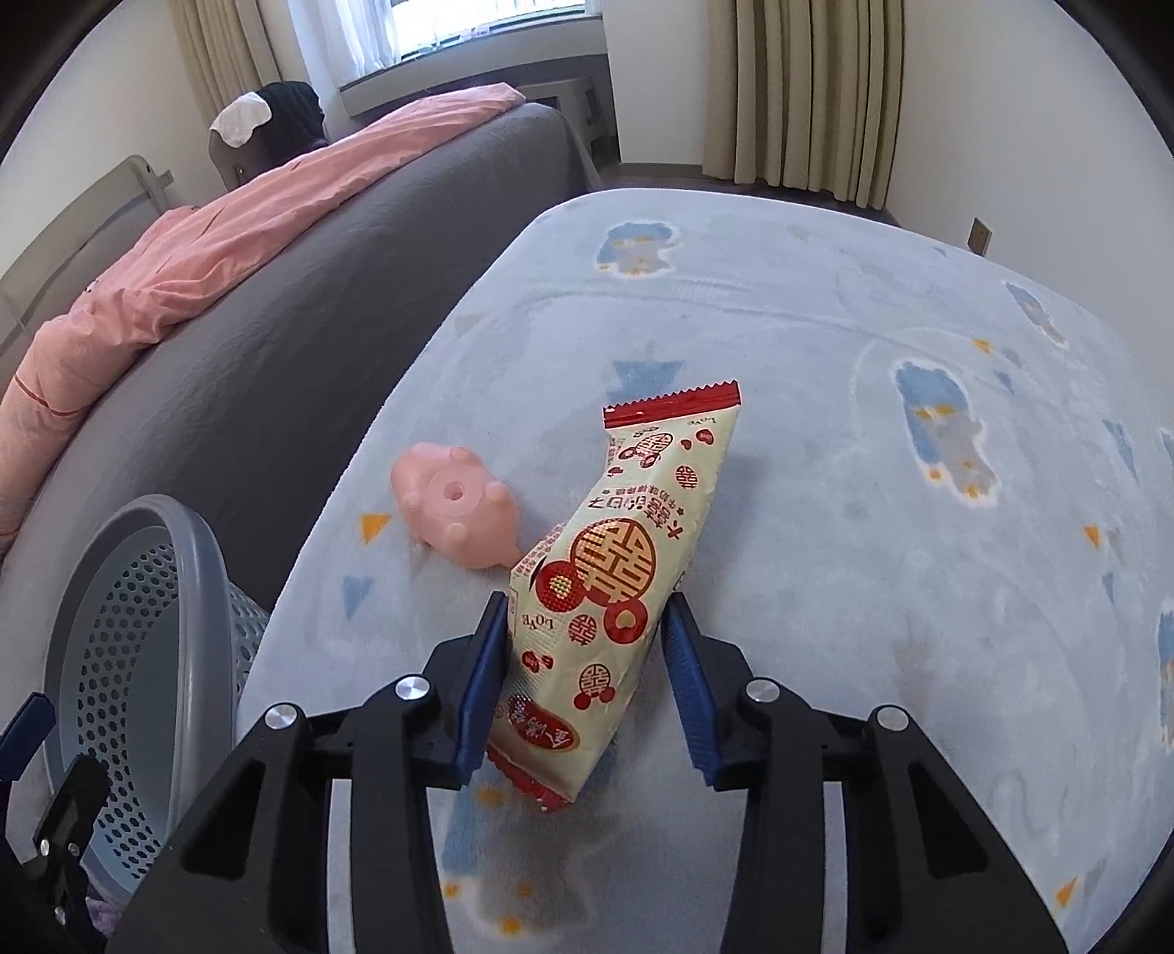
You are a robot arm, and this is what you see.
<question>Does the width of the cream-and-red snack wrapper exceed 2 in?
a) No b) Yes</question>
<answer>a)</answer>
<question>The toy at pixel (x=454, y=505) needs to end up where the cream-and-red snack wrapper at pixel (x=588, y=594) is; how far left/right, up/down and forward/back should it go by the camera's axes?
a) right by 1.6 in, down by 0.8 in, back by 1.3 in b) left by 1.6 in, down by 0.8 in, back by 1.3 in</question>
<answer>a)</answer>
